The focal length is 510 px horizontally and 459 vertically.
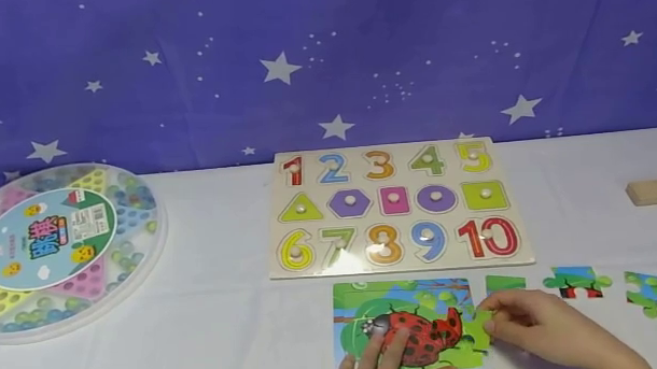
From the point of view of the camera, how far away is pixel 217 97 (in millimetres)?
626

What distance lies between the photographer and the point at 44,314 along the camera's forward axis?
541 millimetres

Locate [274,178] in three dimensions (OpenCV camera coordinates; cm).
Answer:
(-7.2, -0.8, 66.9)

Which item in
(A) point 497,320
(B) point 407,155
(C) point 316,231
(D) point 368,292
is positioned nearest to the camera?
(A) point 497,320

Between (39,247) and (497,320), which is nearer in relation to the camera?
(497,320)

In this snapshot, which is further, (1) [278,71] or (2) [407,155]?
(2) [407,155]

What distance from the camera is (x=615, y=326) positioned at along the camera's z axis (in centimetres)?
50.3

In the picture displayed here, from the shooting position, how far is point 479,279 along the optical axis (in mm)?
546

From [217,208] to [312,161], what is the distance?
0.478 ft

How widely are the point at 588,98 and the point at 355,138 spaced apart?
0.301 metres

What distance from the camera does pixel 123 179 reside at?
2.227 feet

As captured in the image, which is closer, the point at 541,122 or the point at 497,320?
the point at 497,320

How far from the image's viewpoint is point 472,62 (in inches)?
24.24

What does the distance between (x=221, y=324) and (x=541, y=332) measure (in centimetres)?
31.4

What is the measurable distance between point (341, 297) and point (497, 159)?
29.9cm

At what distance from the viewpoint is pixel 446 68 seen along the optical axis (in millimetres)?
625

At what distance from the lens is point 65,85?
1.946 feet

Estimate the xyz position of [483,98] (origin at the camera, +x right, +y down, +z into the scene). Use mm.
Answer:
(197, -122, 656)

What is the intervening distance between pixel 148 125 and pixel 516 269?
493 mm

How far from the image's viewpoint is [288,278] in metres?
0.564

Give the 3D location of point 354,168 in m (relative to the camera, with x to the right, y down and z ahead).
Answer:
(0.035, -0.024, 0.673)

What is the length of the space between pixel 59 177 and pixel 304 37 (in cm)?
40.3

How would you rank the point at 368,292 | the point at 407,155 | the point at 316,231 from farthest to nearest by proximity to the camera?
the point at 407,155 > the point at 316,231 > the point at 368,292
